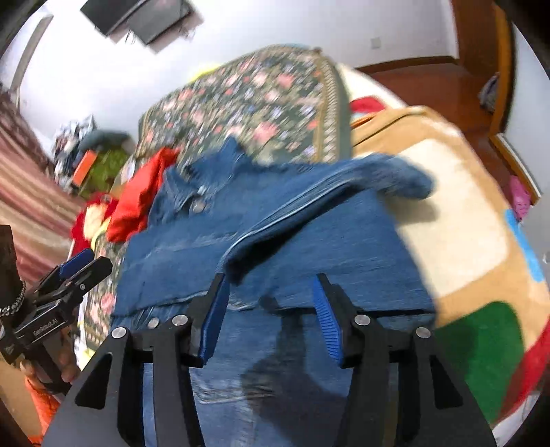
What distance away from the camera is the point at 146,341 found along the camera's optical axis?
0.063 m

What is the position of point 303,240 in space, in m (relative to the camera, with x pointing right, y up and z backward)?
(0.028, -0.010, -0.166)

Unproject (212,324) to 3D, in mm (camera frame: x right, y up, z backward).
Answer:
(-23, -39, -77)

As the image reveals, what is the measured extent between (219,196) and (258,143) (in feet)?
0.377

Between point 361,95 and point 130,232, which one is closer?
point 361,95

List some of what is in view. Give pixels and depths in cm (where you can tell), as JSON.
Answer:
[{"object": "tan blanket", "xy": [457, 192]}, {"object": "sleeve", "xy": [343, 185], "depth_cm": 15.5}]

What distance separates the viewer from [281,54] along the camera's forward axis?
51.2cm

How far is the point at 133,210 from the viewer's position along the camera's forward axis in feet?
1.481

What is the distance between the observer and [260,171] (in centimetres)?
29.8

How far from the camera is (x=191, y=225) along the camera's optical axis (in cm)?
31.5

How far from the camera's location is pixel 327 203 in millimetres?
160

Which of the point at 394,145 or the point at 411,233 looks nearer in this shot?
the point at 411,233

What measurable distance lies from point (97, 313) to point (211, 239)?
40.8 centimetres

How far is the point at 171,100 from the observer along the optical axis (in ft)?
2.082

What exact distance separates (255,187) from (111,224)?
1.465 ft

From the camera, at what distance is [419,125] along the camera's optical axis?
229 mm

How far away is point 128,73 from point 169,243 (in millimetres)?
1574

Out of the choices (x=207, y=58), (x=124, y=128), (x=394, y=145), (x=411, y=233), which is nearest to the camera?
(x=411, y=233)
